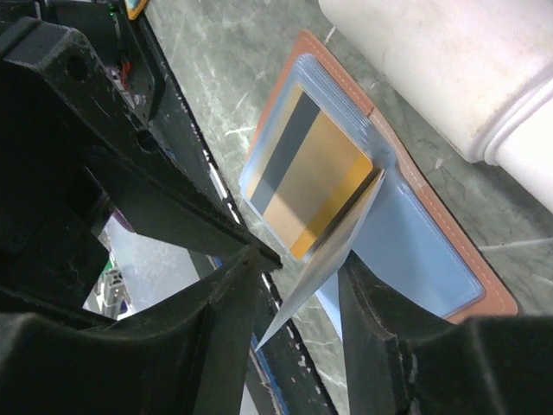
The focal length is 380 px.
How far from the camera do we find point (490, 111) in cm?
6.9

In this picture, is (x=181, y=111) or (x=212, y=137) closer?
(x=212, y=137)

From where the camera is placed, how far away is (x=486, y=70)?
6.8 cm

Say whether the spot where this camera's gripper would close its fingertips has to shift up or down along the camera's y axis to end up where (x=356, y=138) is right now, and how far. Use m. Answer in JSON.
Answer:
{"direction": "up", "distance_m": 0.048}

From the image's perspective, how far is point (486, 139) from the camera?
0.073 meters

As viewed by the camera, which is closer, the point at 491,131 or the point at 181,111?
the point at 491,131

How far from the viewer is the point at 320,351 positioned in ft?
0.807

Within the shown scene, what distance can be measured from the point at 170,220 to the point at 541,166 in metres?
0.137

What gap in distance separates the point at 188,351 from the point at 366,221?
0.405ft

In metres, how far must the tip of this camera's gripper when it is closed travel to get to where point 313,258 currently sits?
0.054

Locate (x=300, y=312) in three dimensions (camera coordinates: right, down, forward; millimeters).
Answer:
(17, 72, 256)

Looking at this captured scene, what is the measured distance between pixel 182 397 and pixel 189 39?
296 mm

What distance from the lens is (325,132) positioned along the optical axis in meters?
0.173

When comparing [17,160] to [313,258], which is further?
[313,258]

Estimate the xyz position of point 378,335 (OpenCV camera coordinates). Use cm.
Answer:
(1.6, 2.0, 5.9)

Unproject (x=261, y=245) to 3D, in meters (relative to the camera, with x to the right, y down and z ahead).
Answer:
(-0.006, 0.017, 0.169)

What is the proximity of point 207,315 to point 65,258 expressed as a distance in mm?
100

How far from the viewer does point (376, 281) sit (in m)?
0.100

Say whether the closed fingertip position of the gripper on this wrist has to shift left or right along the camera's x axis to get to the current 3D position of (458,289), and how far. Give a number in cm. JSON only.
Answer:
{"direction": "right", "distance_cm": 6.5}

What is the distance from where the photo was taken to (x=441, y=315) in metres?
0.154

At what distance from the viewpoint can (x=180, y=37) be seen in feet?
1.042

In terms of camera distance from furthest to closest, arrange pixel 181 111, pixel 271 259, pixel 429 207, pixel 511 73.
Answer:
pixel 181 111 → pixel 271 259 → pixel 429 207 → pixel 511 73

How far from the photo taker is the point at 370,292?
9.1 cm

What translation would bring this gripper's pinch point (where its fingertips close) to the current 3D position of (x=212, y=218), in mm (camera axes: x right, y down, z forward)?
(-34, -14, 6)

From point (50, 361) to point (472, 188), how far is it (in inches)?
5.50

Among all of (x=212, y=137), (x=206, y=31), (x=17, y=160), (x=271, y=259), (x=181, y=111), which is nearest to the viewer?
(x=17, y=160)
